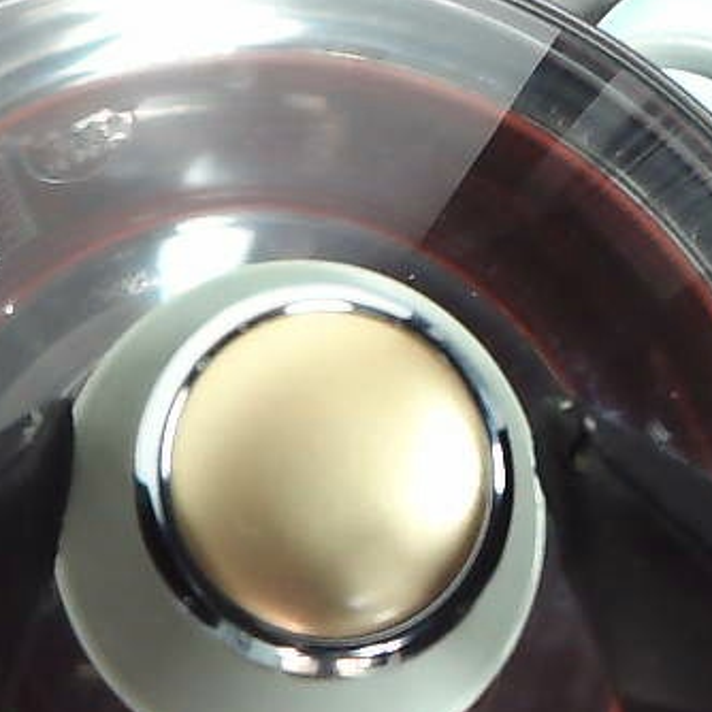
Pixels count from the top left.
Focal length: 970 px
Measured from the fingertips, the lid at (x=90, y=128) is 4.3in away.
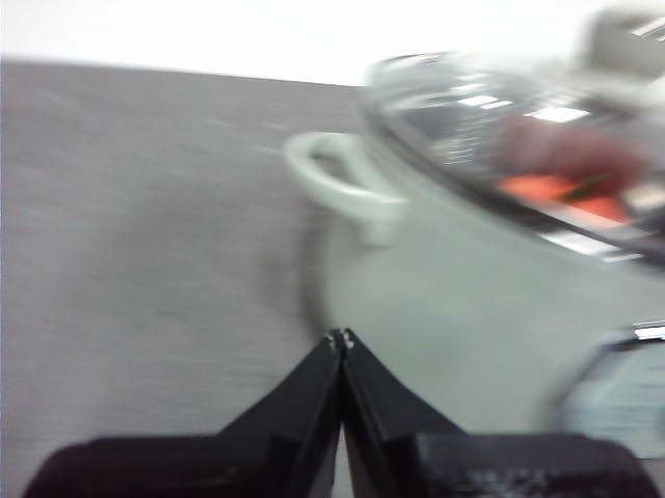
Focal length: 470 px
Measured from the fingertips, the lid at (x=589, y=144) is 8.4in away.
